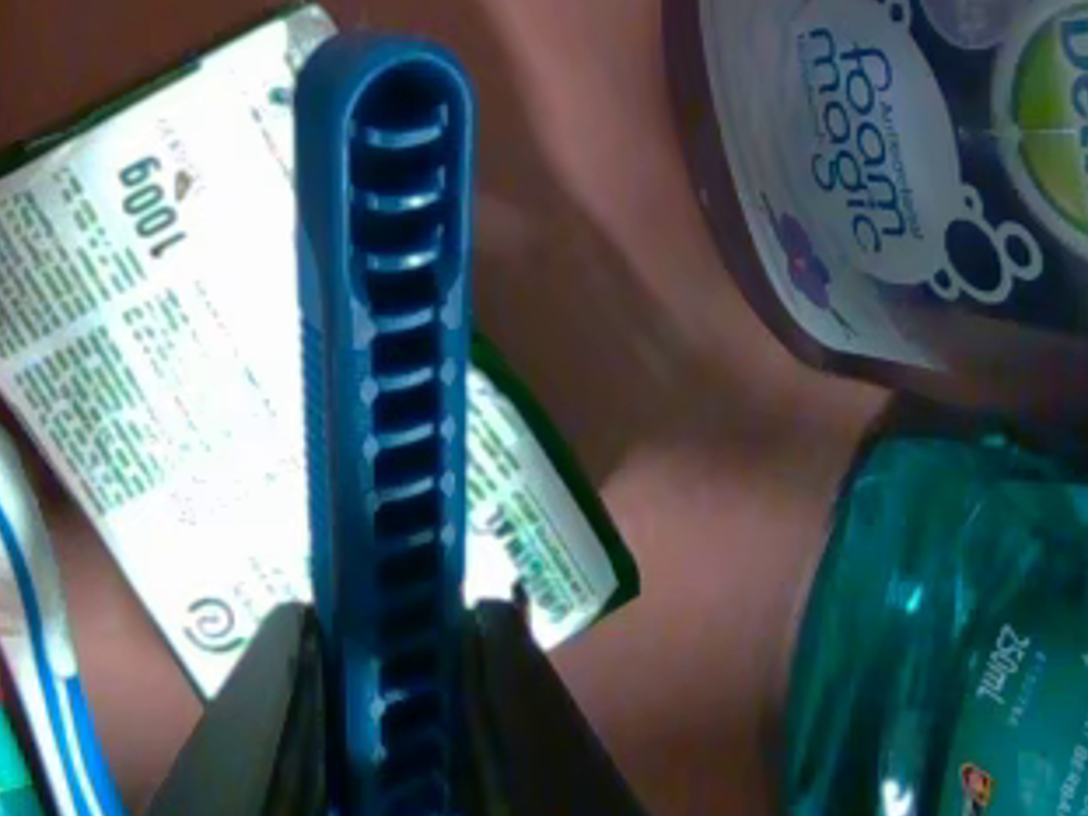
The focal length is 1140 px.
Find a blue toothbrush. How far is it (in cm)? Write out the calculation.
Position in the image: (383, 99)
Opposite edges: (309, 462), (463, 462)
Apparent size = 463 − 309 = 154 px
Actual size ≈ 1.1 cm
Depth = focal length × actual size ÷ apparent size = 1140 × 1.1 ÷ 154 = 8.1 cm
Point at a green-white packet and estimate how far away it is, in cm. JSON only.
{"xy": [103, 257], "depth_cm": 12.7}
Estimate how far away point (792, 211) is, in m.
0.142
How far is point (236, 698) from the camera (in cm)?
7.6
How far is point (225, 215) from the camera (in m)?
0.129
